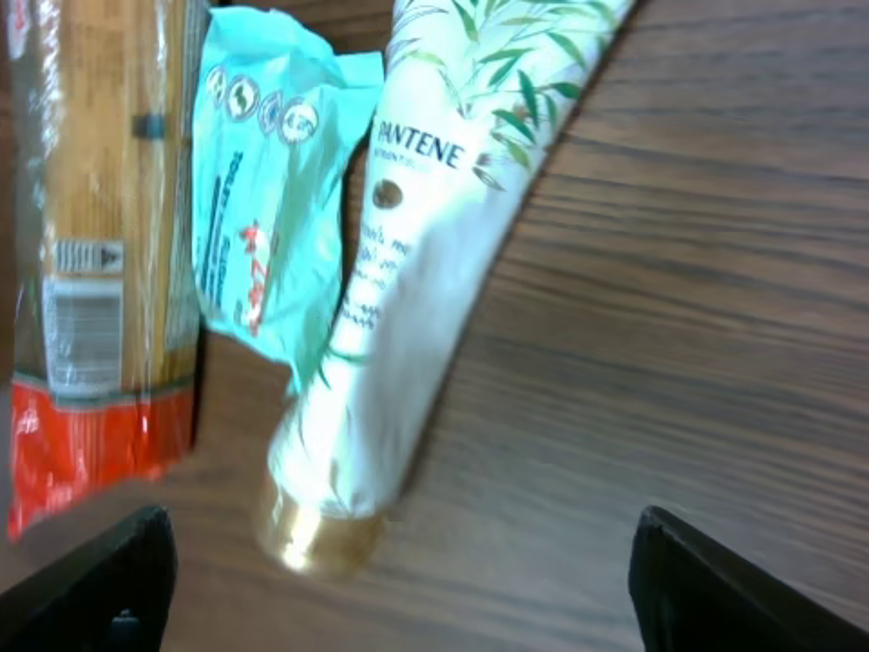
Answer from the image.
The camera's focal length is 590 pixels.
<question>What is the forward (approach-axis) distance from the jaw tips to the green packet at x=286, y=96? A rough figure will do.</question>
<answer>12 centimeters</answer>
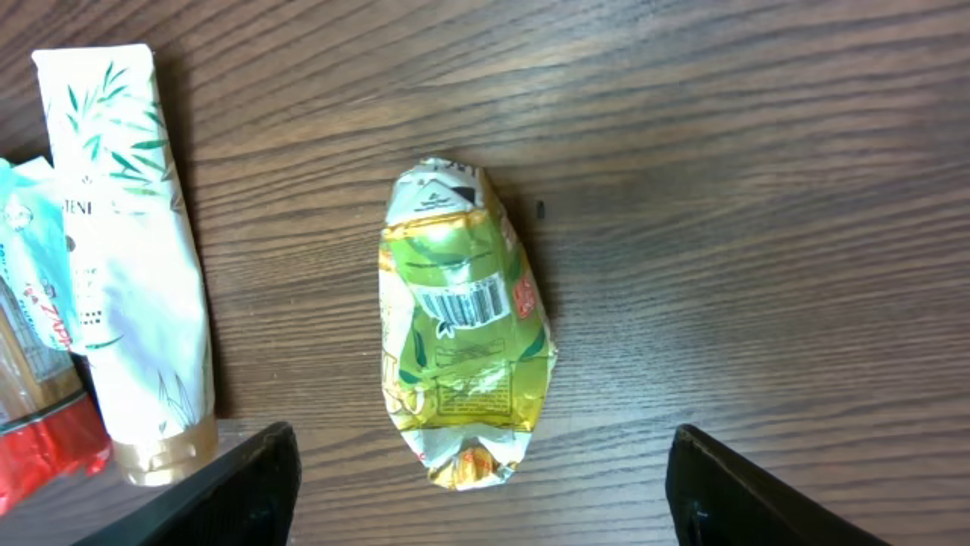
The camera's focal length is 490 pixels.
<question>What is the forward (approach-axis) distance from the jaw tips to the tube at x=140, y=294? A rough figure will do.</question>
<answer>13 centimeters</answer>
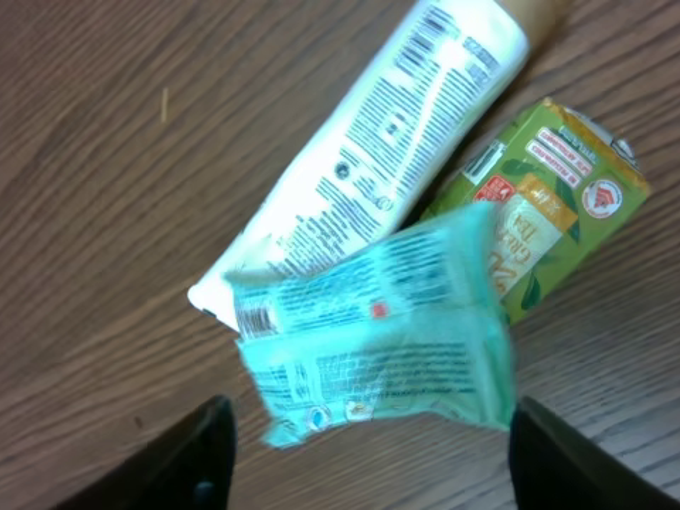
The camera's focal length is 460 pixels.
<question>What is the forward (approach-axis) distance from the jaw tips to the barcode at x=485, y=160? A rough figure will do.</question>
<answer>12 centimeters</answer>
